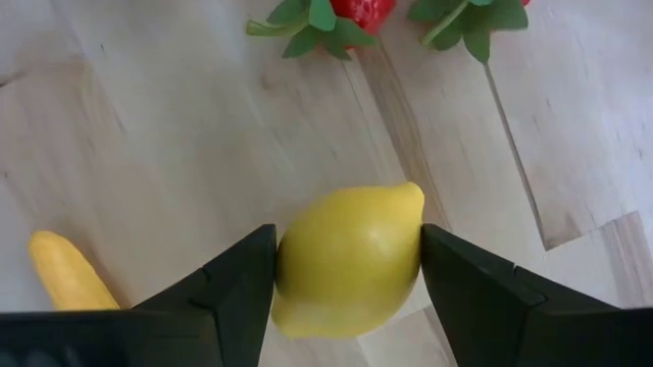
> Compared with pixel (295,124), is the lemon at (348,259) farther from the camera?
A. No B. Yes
A. No
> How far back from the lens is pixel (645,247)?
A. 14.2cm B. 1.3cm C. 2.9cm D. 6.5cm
A. 14.2cm
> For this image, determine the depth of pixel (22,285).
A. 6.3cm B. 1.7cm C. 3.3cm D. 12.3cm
D. 12.3cm
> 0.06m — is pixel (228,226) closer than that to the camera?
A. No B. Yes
A. No
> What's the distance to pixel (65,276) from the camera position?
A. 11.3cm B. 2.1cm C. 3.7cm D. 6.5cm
A. 11.3cm
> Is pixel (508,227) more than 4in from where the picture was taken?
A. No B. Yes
B. Yes
